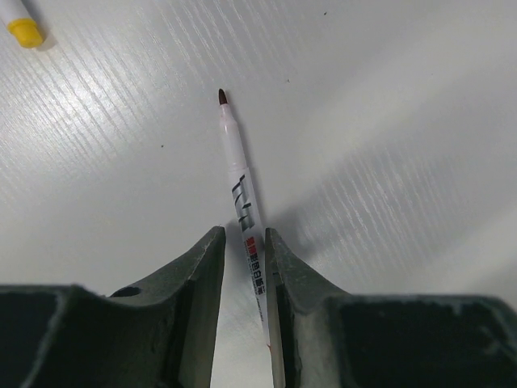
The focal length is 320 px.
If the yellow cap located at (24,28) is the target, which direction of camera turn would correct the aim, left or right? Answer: left
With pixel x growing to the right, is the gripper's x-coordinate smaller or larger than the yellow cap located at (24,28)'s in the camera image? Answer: larger
